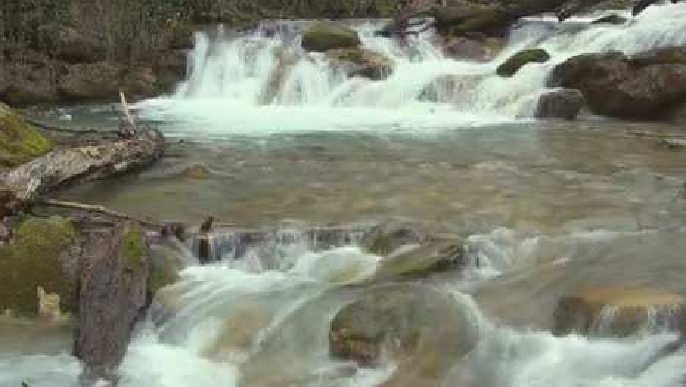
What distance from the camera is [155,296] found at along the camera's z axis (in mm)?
6760

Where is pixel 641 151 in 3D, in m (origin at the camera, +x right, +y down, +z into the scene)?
(4.31, -0.61, 11.66)

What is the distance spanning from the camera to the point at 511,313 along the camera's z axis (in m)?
6.13

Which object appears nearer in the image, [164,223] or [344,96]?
[164,223]

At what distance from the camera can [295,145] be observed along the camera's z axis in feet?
42.2

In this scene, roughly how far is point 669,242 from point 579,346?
224 centimetres

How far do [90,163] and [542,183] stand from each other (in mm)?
5242

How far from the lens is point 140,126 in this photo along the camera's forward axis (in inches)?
492

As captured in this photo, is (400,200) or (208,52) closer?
(400,200)

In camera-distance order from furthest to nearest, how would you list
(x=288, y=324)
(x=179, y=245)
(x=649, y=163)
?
(x=649, y=163)
(x=179, y=245)
(x=288, y=324)

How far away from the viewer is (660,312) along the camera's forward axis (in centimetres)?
557

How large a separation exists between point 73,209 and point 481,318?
4294 mm

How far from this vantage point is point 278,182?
1007cm

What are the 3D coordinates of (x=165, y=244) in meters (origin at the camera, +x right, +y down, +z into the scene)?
(-1.59, 0.46, 7.43)

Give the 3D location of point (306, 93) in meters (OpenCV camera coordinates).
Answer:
(-0.80, -2.16, 17.75)

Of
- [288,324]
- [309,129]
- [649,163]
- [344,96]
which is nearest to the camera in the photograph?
[288,324]

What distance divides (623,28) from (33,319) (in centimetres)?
1394

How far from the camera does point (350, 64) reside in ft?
58.7

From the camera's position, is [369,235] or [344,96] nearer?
[369,235]

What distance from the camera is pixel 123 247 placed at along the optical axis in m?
6.73

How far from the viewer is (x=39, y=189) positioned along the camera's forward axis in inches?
325

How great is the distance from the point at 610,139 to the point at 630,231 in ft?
17.4

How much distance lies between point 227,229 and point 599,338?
11.8 feet
